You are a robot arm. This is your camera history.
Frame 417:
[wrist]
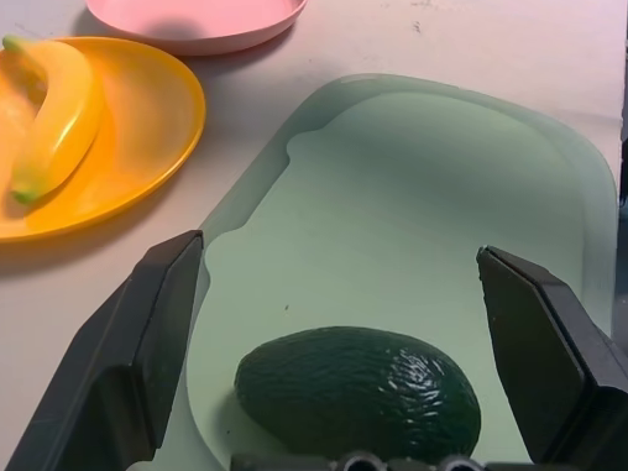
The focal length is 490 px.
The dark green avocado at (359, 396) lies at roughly 16.2 cm from the camera.
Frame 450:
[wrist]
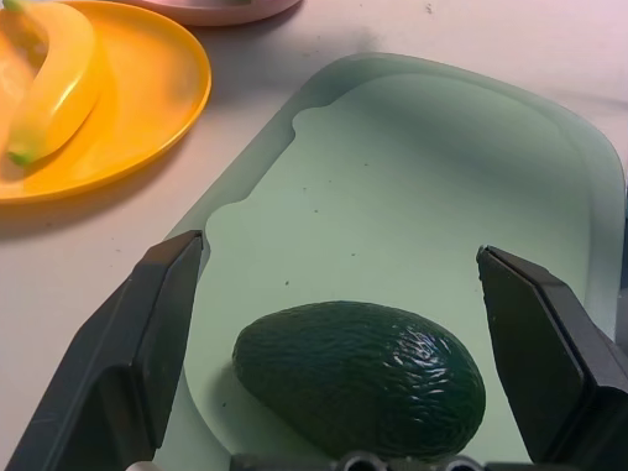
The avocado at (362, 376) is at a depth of 15.7 cm.
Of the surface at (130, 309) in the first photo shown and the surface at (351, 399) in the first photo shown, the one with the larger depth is the surface at (351, 399) in the first photo shown.
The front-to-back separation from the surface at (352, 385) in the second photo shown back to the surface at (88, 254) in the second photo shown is 10.0 cm.
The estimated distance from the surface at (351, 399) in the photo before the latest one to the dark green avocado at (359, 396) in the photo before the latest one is 0.3 cm.
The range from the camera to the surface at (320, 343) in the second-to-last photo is 18.0 cm.
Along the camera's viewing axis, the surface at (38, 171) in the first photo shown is 28.1 cm out.
